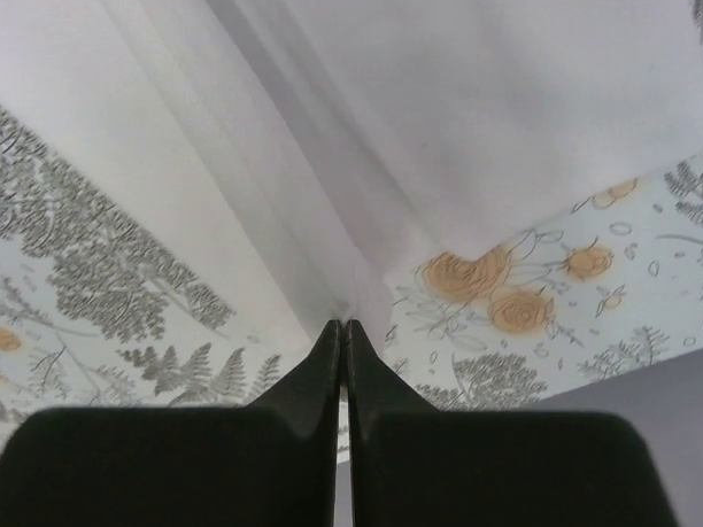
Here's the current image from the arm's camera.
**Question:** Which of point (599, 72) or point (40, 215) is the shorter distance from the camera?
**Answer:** point (599, 72)

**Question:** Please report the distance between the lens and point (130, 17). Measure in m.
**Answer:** 0.148

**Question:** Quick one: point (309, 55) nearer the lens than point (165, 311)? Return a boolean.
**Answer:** True

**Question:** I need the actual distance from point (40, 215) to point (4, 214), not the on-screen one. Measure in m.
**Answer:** 0.016

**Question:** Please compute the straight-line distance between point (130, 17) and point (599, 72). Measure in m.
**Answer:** 0.160

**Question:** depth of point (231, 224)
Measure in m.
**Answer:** 0.196

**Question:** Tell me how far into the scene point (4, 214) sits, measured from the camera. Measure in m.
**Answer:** 0.195

